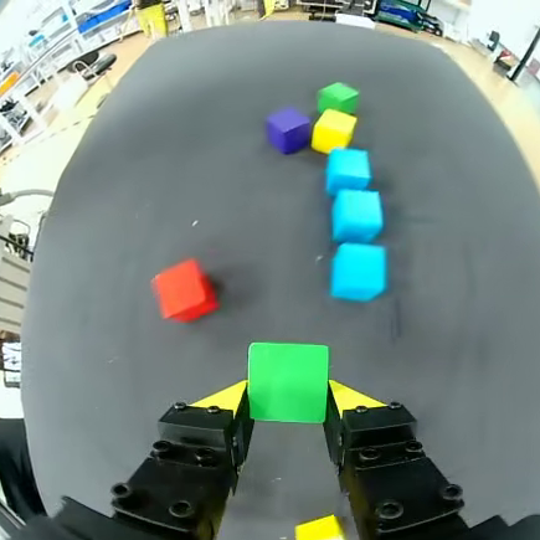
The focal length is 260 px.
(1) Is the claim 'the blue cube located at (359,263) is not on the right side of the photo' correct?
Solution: No.
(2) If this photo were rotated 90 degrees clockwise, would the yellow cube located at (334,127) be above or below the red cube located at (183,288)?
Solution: Below.
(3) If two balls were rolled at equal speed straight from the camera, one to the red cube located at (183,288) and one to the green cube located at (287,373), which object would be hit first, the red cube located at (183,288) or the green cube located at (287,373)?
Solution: The green cube.
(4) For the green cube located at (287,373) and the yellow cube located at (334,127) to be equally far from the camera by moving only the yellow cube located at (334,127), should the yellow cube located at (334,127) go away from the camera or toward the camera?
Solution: Toward the camera.
